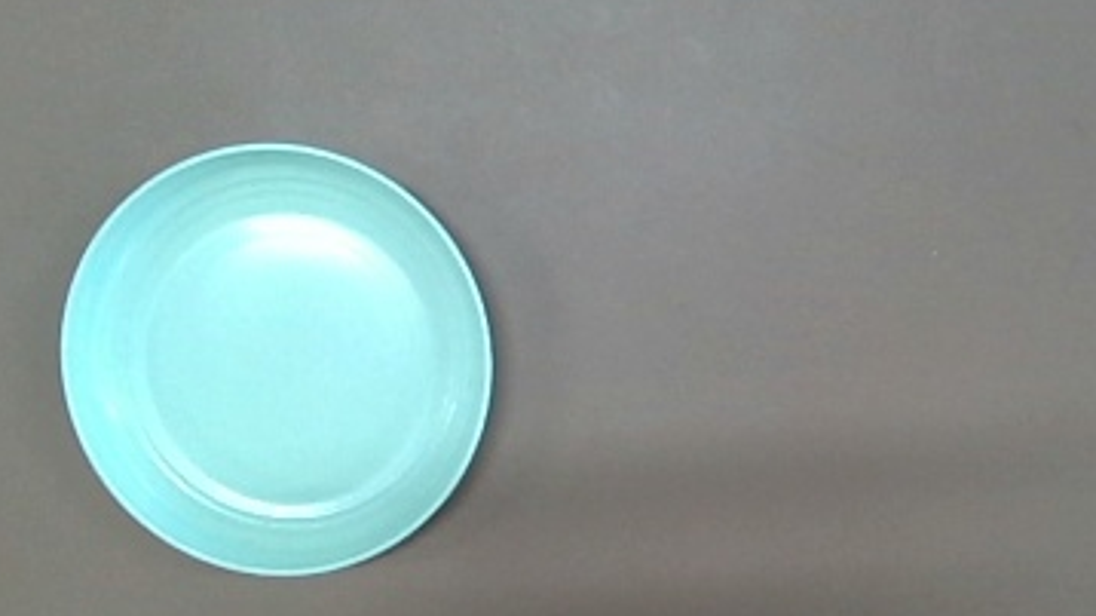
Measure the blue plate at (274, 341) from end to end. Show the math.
True size ~ 19.9 cm
Edges: (277, 145), (277, 574)
Size in pixels = 574 - 145 = 429 px
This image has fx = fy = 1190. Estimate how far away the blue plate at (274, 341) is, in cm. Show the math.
Distance from the camera = focal length * true size / size in pixels = 1190 * 19.9 / 429 = 55.2 cm
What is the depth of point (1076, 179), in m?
0.54
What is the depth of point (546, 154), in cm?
54.9
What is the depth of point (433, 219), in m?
0.53
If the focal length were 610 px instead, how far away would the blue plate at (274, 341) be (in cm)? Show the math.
Distance from the camera = focal length * true size / size in pixels = 610 * 19.9 / 429 = 28.3 cm
